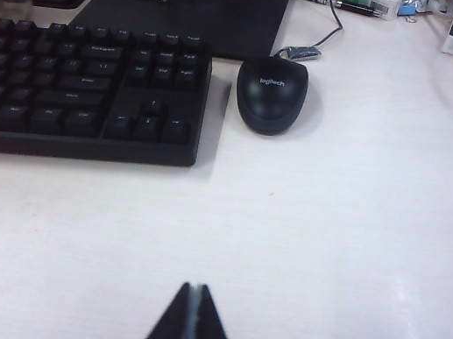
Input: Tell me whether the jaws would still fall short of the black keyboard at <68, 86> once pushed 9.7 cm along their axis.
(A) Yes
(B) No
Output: A
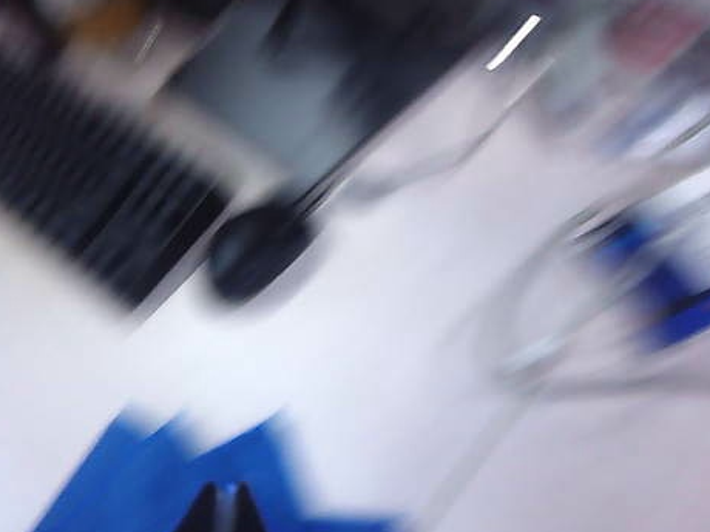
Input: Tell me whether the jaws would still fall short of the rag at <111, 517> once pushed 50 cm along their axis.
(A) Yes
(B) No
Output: B
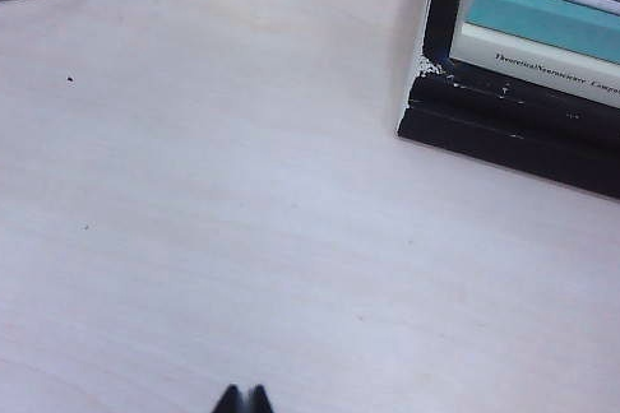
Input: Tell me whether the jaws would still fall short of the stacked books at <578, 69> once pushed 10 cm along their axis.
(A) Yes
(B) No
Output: A
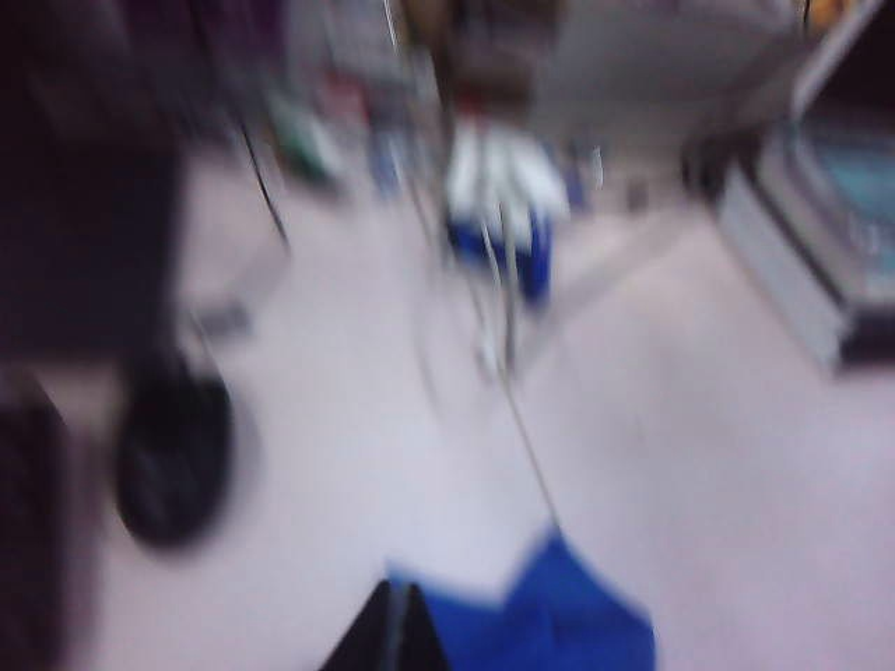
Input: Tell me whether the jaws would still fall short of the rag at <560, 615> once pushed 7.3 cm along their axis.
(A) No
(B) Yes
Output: B
